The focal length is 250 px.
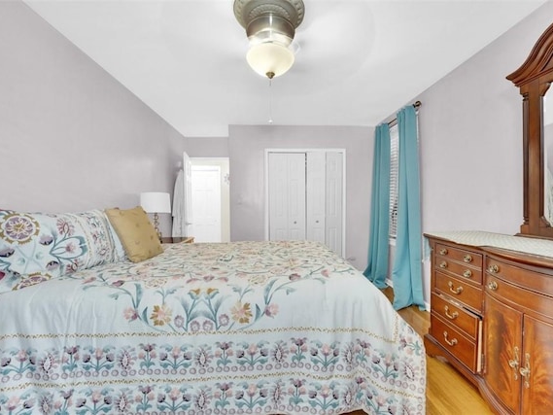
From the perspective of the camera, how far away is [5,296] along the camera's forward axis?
4.21 ft

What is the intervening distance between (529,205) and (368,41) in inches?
64.8

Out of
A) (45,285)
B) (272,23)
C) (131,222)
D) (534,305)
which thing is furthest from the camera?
(131,222)

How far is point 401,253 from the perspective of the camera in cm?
308

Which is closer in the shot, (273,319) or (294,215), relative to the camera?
(273,319)

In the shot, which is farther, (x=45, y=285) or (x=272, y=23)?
(x=272, y=23)

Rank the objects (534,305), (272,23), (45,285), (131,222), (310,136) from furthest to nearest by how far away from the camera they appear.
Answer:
1. (310,136)
2. (131,222)
3. (272,23)
4. (45,285)
5. (534,305)

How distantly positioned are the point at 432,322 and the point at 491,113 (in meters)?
1.73

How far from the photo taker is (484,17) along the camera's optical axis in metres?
1.69

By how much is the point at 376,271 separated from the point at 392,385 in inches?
112

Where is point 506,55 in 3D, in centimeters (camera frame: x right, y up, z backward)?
(174, 114, -182)

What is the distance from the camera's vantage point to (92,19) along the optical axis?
6.18 feet

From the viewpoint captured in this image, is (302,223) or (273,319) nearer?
(273,319)

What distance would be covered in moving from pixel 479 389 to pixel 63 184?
3168 millimetres

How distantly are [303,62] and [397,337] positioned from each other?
2.30 metres

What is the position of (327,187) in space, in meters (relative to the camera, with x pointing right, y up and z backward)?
(0.89, 0.35, -4.34)

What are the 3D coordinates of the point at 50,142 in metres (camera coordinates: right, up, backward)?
(-1.65, 0.48, -1.96)

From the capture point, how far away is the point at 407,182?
9.76ft

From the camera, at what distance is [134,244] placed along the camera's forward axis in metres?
1.96

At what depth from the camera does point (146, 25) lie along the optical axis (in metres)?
1.91

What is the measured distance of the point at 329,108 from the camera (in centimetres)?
347

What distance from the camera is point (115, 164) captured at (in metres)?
2.74

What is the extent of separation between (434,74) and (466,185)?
1.16m
